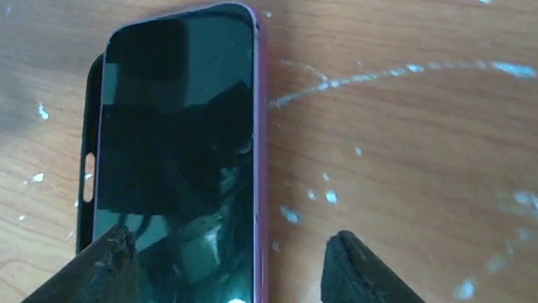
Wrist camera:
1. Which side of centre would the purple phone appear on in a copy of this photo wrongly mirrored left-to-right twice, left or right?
left
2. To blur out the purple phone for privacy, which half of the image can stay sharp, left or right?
right
